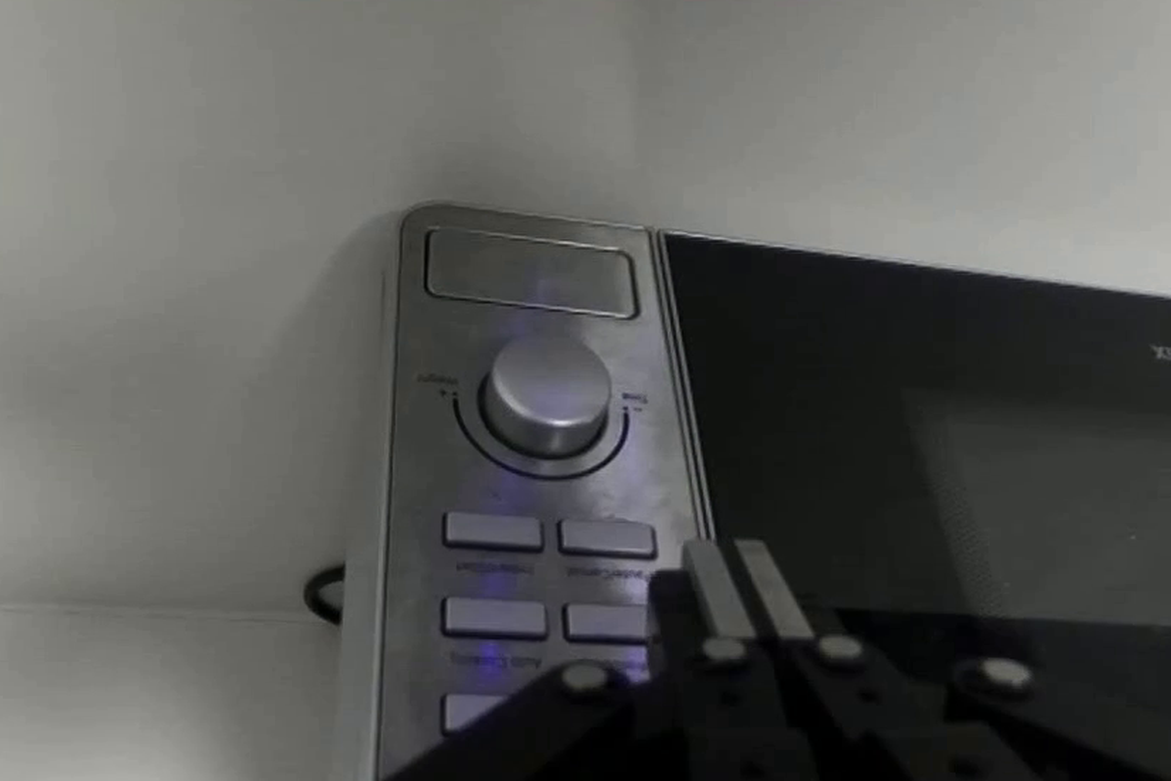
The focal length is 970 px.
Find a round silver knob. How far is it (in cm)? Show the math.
Location: (543, 394)
Edge pixels: (481, 395), (610, 395)
Apparent span = 610 − 481 = 129 px
Real span ≈ 3.1 cm
Distance = focal length × real span / apparent span = 970 × 3.1 / 129 = 23.3 cm
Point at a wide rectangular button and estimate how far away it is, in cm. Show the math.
Location: (474, 618)
Edge pixels: (442, 615), (547, 621)
Apparent span = √((547 − 442)² + (621 − 615)²) = 105 px
Real span ≈ 2.3 cm
Distance = focal length × real span / apparent span = 970 × 2.3 / 105 = 21.2 cm
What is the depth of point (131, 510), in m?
0.42
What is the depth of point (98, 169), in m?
0.28
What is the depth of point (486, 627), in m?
0.21
